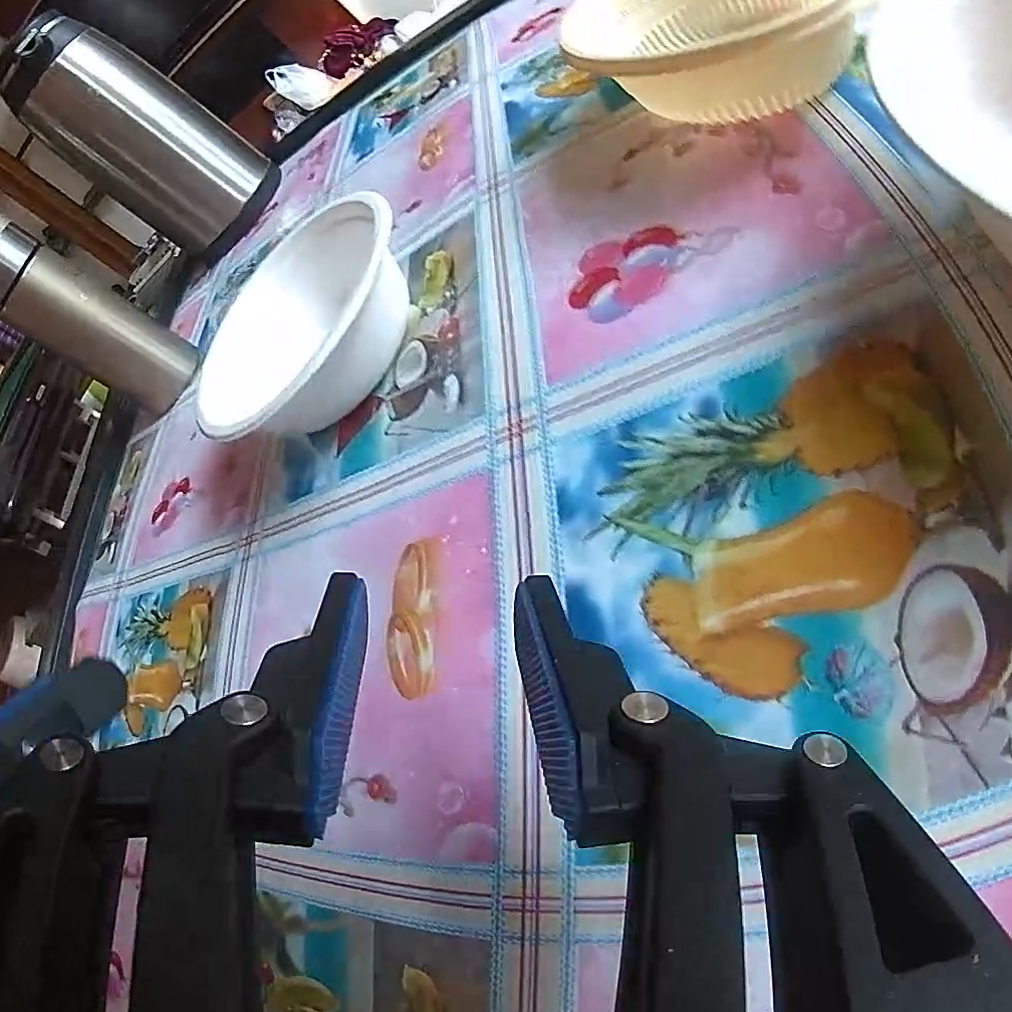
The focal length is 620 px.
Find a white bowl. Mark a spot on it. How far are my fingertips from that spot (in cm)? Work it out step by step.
Where the fingertips would meet: pixel (435, 601), depth ~ 12.9 cm
White bowl: pixel (283, 341), depth ~ 30.9 cm
Forward = object depth - fingertip depth = 30.9 - 12.9 = 18.0 cm
Right of the fingertips ~ -7.6 cm
Down from the fingertips ~ -8.2 cm
Total distance = sqrt(forward**2 + right**2 + down**2) = sqrt(18.0**2 + (-7.6)**2 + (-8.2)**2) = 21.2 cm
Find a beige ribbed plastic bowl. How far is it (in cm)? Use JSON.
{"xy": [774, 28], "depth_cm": 14.0}
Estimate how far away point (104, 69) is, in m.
0.42
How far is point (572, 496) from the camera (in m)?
0.18
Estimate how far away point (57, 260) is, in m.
0.37
